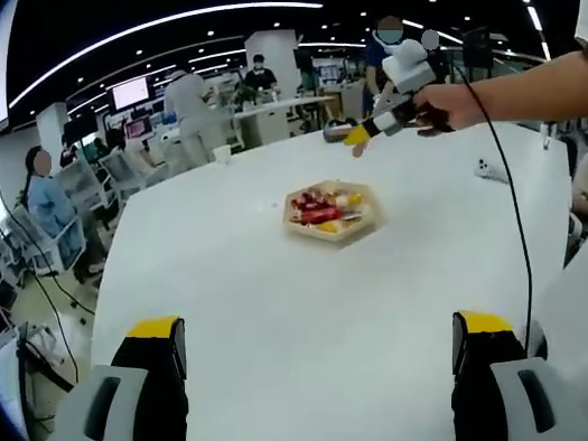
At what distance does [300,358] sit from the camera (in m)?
0.255

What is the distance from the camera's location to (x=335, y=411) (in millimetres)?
190

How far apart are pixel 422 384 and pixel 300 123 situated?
4200 millimetres

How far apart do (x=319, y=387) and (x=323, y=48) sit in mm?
6439

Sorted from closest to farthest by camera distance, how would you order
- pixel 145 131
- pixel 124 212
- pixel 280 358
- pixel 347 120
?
pixel 280 358 → pixel 124 212 → pixel 347 120 → pixel 145 131

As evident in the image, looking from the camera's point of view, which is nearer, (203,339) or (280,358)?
(280,358)

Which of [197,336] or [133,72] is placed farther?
[133,72]

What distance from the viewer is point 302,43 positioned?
4.747 meters

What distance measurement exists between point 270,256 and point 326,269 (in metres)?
0.108

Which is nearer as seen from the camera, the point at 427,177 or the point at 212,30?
the point at 427,177

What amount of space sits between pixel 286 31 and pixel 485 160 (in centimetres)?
600.2

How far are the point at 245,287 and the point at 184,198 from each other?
1.609 ft

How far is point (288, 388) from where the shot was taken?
223mm

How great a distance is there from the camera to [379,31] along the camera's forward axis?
1.259m

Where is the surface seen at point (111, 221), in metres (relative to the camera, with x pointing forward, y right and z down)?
(1.894, -1.870, 0.036)

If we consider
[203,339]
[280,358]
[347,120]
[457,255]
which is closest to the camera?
[280,358]

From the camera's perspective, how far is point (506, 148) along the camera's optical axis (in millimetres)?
701

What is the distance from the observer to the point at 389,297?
305 millimetres

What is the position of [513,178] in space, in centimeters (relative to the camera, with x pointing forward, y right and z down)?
(49.2, 67.8, -12.1)

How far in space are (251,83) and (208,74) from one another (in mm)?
2457

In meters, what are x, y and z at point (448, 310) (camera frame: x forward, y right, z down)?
(0.257, 0.207, 0.127)

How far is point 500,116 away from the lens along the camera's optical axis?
20.3 cm

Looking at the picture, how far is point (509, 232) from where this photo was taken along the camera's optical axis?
334 mm
